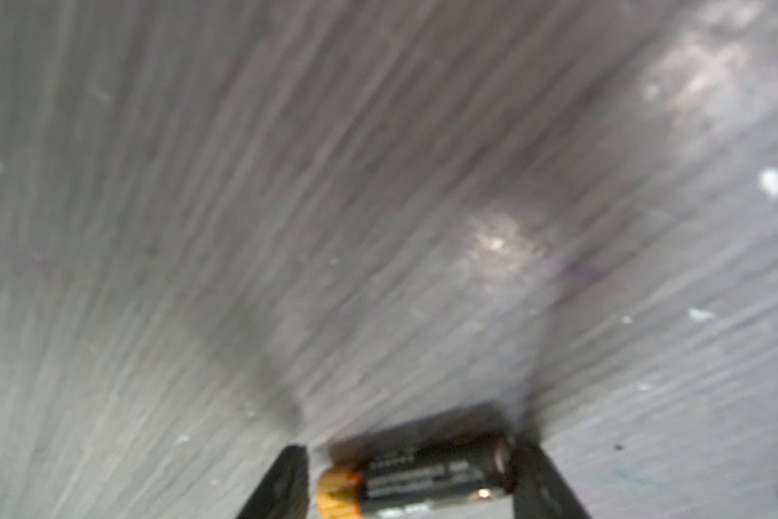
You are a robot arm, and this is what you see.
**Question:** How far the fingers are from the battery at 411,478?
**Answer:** 0.2 centimetres

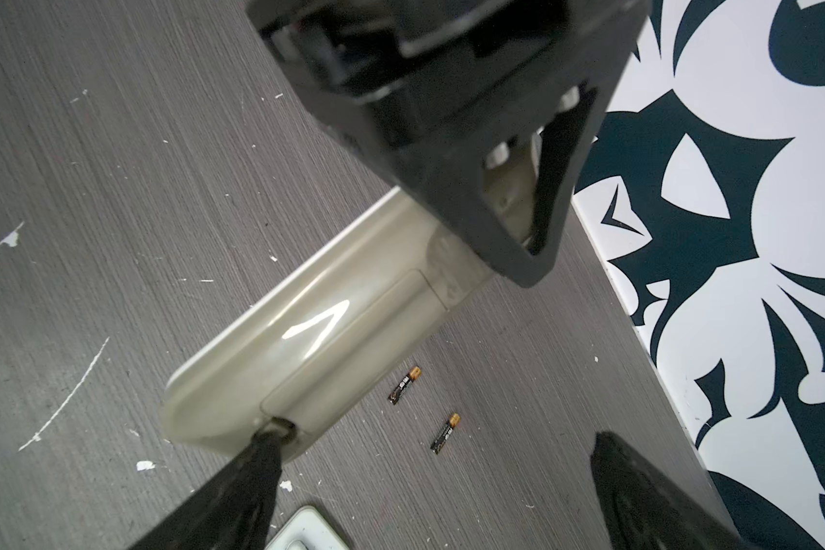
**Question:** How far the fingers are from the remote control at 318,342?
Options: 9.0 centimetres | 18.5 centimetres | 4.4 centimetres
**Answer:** 4.4 centimetres

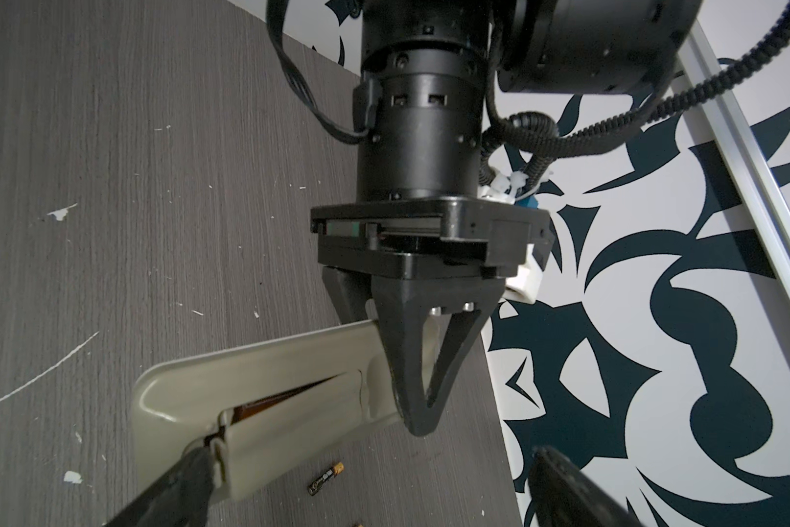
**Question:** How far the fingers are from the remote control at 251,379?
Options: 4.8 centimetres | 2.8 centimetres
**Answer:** 4.8 centimetres

